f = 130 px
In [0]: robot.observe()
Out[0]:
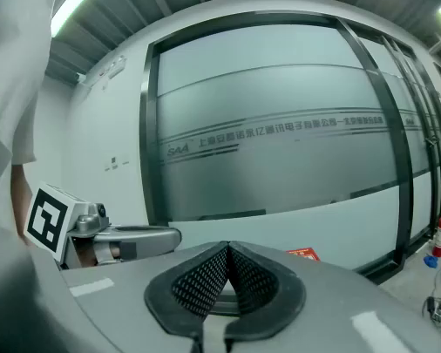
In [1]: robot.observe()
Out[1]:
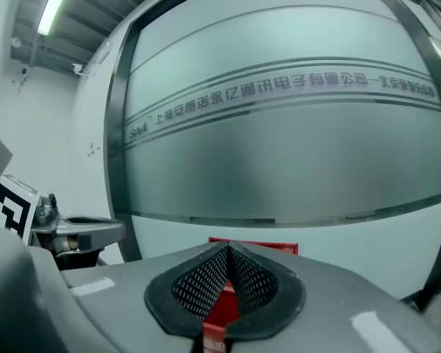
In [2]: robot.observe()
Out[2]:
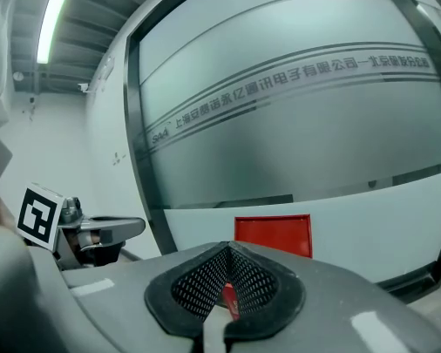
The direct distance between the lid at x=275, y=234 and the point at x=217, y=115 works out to 64.6 centimetres.
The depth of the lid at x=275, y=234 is 56.3 centimetres.
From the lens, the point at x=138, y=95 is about 90.0 centimetres away.
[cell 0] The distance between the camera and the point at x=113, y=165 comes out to 101.3 centimetres.
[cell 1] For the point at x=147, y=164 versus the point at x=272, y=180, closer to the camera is the point at x=272, y=180.
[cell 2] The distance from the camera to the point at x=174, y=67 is 70.1 centimetres.
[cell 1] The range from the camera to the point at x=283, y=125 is 40.9 centimetres.
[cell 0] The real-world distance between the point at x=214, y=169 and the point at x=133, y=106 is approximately 93.7 centimetres.
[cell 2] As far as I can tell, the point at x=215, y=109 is 61.9 centimetres from the camera.
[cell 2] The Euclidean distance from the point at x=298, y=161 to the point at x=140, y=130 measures 107.5 centimetres.
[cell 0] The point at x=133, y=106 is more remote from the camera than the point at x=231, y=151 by 12.8 centimetres.
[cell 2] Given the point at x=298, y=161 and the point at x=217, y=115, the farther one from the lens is the point at x=217, y=115.
